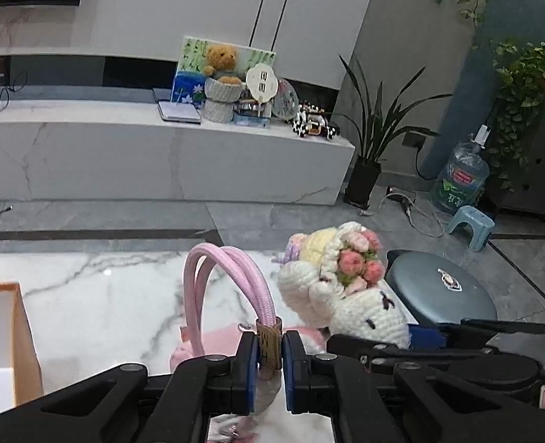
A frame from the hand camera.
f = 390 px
the spot at column 270, row 260 depth (from camera) (m): 0.59
distance from camera to the spot at column 285, row 118 (m): 1.60
the spot at column 284, row 412 distance from viewpoint (m): 0.37
further back: the spot at column 341, row 344 or the spot at column 79, row 165: spot at column 79, row 165
depth to the spot at column 167, row 49 (m): 1.37
distance the spot at column 167, row 49 to the spot at column 191, row 235 (m): 0.73
